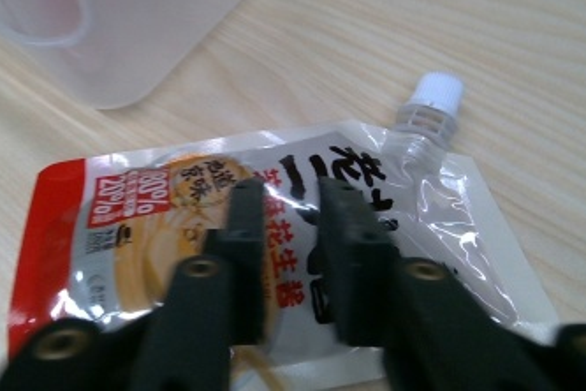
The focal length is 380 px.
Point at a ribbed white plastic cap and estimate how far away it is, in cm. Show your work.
Position in the image: (439, 94)
Edges: (417, 84), (460, 99)
Apparent span = sqrt((460 - 417)^2 + (99 - 84)^2) = 46 px
Physical span: about 1.6 cm
Depth = focal length * physical span / apparent span = 380 * 1.6 / 46 = 13.2 cm
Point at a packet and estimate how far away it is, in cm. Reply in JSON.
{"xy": [127, 206], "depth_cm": 13.1}
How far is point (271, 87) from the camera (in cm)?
16.5
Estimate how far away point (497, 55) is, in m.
0.17
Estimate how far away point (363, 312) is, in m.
0.07
